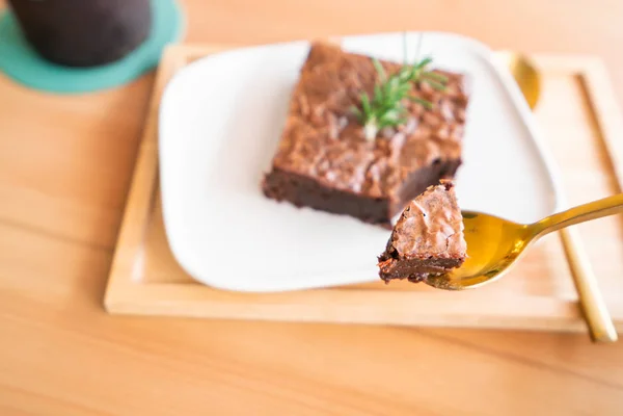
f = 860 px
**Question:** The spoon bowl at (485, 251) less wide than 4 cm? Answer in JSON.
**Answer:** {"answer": true}

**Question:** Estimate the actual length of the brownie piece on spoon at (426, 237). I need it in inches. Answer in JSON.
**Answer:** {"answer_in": 1.6}

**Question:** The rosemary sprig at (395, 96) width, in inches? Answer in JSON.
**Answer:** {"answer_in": 1.2}

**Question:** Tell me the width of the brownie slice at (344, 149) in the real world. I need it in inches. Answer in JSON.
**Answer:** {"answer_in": 2.9}

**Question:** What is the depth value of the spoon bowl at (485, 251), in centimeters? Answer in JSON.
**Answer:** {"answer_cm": 32.6}

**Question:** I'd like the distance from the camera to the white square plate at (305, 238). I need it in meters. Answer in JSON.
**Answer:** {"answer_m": 0.373}

